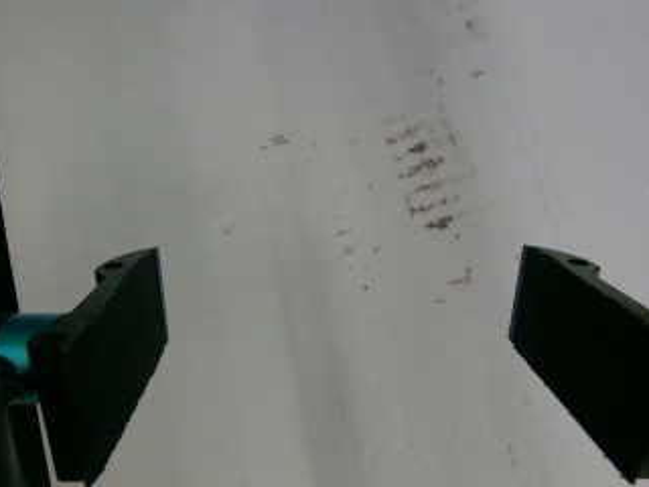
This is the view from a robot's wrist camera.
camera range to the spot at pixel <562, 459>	243 mm.
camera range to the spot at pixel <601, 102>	274 mm.
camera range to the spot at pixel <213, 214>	246 mm.
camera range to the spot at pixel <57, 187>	241 mm.
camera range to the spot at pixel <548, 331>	94 mm.
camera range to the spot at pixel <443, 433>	239 mm.
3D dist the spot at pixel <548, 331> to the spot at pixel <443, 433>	168 mm.
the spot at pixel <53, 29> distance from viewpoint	254 mm.
